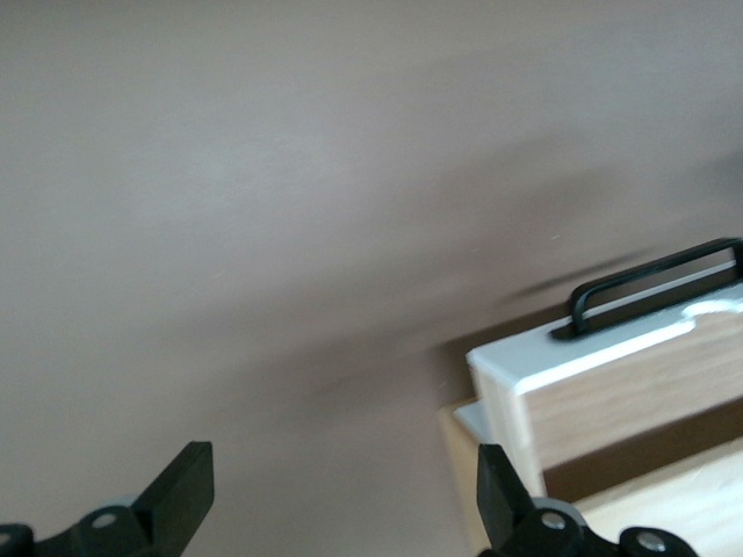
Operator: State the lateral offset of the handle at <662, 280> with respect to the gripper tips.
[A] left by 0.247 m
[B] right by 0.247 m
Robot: B
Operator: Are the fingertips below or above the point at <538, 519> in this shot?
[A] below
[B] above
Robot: B
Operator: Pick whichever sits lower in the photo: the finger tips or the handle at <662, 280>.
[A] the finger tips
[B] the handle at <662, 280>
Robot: A
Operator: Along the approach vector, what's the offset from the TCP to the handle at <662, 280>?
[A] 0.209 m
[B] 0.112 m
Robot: A
